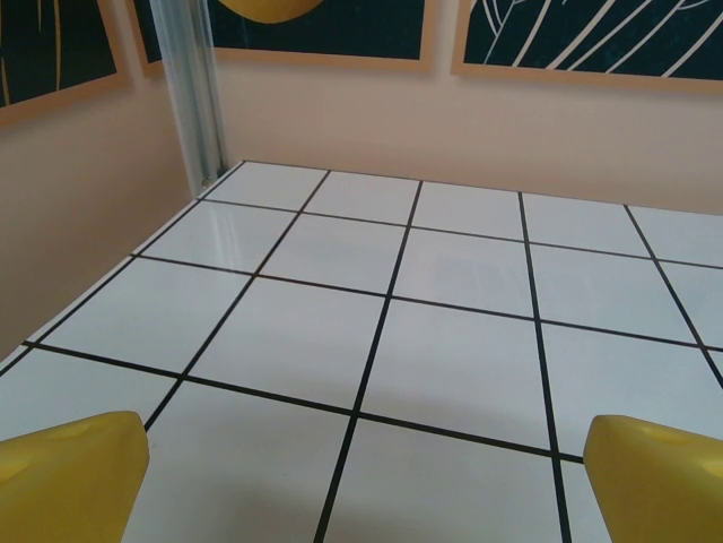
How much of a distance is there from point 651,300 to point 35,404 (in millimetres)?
388

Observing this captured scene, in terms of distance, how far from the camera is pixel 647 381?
0.830 ft

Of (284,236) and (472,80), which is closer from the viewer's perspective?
(284,236)

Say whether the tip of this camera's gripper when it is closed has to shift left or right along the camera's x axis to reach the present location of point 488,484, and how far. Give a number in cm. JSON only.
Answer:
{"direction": "right", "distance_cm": 5.7}

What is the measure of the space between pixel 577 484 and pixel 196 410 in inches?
7.44

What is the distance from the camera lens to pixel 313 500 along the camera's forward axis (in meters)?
0.195

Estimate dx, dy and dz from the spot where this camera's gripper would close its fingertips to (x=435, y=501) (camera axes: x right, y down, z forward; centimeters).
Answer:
(3.2, 6.6, 10.2)

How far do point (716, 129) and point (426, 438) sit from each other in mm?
403

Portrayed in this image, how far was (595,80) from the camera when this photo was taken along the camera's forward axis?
1.324 ft

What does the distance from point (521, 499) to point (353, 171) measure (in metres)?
0.377

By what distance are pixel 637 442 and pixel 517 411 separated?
0.166 meters

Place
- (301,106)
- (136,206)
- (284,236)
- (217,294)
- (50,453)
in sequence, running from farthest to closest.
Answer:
(301,106)
(136,206)
(284,236)
(217,294)
(50,453)

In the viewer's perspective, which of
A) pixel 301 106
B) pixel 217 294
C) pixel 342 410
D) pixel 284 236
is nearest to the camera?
pixel 342 410

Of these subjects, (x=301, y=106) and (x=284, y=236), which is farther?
(x=301, y=106)

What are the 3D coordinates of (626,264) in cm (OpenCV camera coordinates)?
(21.1, -0.8, 35.0)

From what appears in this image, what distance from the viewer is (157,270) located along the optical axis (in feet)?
1.087

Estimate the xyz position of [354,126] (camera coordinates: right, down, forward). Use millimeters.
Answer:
(-6, -157, 473)

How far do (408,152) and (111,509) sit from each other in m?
0.439

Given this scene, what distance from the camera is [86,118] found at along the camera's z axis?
355 millimetres

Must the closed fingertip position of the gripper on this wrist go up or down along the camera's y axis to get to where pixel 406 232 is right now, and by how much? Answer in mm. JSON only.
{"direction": "up", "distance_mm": 70}

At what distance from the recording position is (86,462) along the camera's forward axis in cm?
7.5

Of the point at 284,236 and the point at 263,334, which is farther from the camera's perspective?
the point at 284,236

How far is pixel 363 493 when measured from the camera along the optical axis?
19.8 centimetres

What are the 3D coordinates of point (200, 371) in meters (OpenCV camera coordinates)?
(-0.090, 0.055, 0.253)

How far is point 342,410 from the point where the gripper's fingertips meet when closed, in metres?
0.146

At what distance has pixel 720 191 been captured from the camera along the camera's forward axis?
426 millimetres

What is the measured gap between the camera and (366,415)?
0.759 ft
